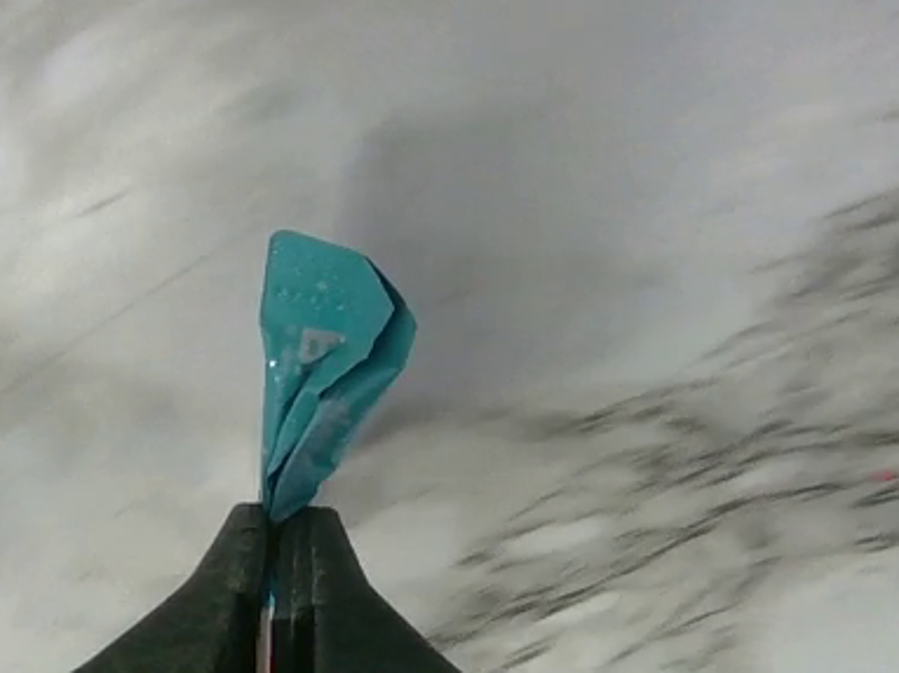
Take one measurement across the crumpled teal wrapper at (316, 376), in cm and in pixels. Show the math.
Physical size ≈ 1.7 cm
Endpoints: (265, 376), (394, 377)
Size in pixels = √((394 - 265)² + (377 - 376)²) = 129 px
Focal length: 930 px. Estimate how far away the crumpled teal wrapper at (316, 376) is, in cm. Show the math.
Depth = focal length · physical size / size in pixels = 930 · 1.7 / 129 = 12.3 cm
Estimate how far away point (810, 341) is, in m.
0.14
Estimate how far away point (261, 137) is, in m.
0.13
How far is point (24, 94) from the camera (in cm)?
13.6
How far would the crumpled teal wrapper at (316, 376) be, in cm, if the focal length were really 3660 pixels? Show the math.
Depth = focal length · physical size / size in pixels = 3660 · 1.7 / 129 = 48.2 cm
